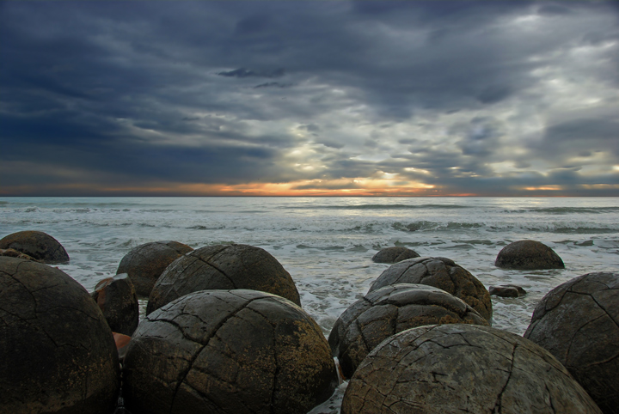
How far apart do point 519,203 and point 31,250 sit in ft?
197

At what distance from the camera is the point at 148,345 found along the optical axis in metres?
2.71

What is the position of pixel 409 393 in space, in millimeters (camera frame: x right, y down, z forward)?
(561, 1046, 1995)

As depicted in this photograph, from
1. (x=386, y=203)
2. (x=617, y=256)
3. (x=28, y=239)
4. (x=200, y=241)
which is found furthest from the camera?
(x=386, y=203)

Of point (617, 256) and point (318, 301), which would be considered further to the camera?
point (617, 256)

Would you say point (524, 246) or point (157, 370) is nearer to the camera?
point (157, 370)

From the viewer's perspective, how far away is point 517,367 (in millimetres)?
1984

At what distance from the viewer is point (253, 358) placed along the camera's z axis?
258cm

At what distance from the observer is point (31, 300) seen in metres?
2.39

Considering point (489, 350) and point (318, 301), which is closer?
point (489, 350)

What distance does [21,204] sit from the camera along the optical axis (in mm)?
43844

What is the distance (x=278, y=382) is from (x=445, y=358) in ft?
4.07

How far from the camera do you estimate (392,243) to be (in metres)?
15.2

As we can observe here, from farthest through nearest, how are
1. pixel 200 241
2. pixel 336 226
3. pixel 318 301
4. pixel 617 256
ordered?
pixel 336 226 > pixel 200 241 > pixel 617 256 > pixel 318 301

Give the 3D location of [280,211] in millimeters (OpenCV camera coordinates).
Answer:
(-2974, 488, 36812)

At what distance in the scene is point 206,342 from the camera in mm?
2588

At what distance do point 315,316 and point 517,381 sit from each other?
4.12 meters

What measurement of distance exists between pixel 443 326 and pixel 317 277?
6.57 metres

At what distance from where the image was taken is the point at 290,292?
15.3 feet

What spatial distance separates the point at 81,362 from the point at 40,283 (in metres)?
0.62

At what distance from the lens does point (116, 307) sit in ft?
14.7

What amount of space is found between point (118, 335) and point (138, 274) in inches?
145

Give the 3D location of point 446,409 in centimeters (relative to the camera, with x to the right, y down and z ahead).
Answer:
(72, 106, 186)
